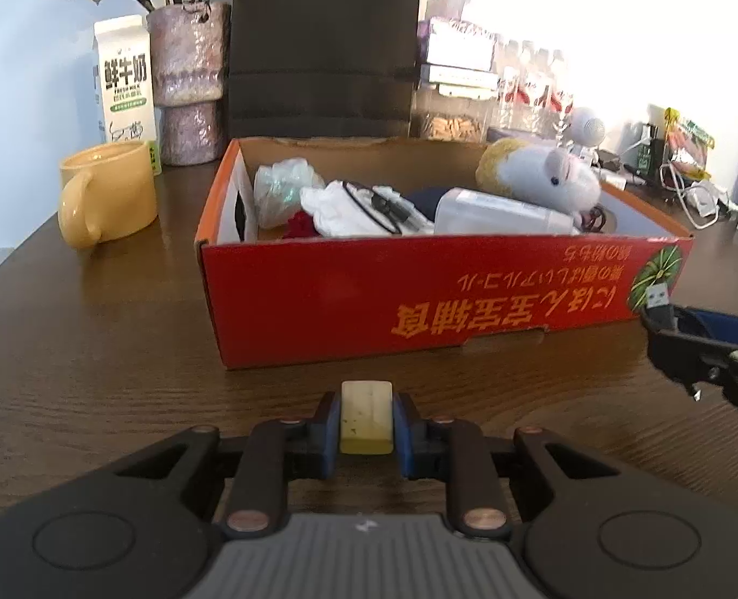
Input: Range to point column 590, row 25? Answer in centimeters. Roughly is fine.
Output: I'd estimate 56cm.
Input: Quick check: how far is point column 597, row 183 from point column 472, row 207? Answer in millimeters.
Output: Around 126mm.
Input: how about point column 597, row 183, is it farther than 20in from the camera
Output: No
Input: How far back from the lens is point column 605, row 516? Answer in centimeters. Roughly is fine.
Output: The depth is 5cm.
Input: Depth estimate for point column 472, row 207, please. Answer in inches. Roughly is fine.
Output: Somewhere near 9in.
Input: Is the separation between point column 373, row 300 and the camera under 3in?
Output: No
